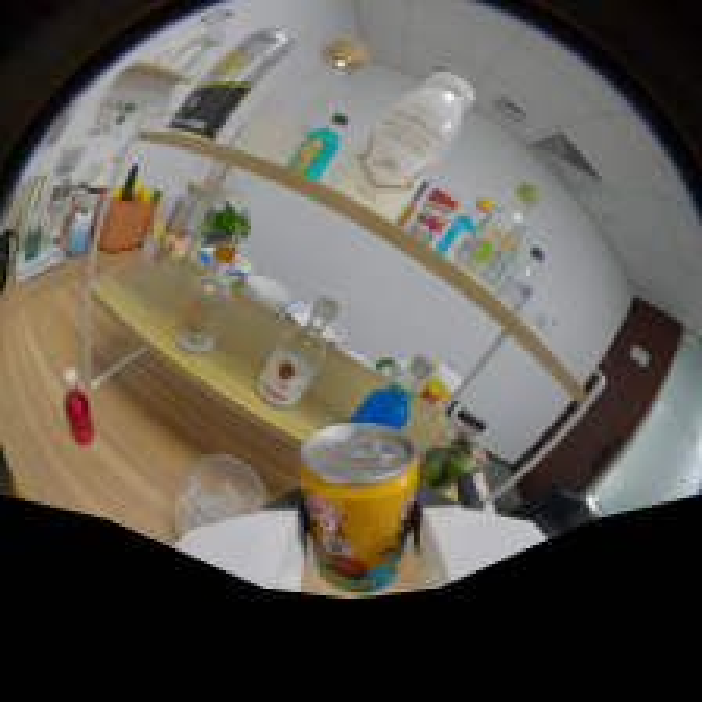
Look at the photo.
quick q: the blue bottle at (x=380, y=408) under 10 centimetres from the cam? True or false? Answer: false
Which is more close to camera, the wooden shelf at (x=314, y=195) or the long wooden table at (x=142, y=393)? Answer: the wooden shelf
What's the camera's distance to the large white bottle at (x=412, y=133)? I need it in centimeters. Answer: 12.7 centimetres
